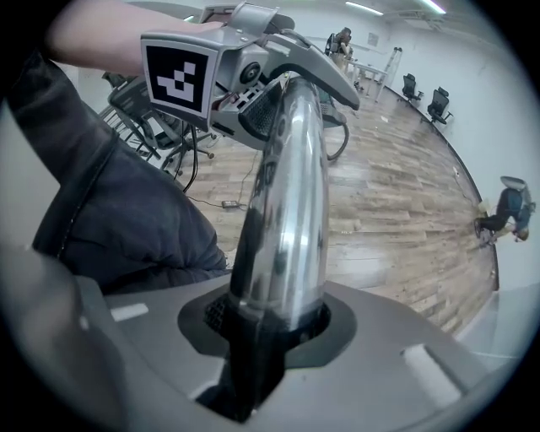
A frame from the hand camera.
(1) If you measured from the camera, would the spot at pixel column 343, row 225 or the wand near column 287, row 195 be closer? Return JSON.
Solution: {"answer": "wand near column 287, row 195"}
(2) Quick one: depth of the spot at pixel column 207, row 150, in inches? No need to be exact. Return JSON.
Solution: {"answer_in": 52}
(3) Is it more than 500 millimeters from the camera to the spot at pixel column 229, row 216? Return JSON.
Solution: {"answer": true}
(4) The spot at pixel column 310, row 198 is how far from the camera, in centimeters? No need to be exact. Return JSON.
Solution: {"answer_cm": 7}
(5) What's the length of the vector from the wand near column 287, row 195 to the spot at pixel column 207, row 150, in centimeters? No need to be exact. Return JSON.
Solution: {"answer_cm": 161}
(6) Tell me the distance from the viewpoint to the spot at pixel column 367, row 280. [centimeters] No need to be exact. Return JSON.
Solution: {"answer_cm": 67}
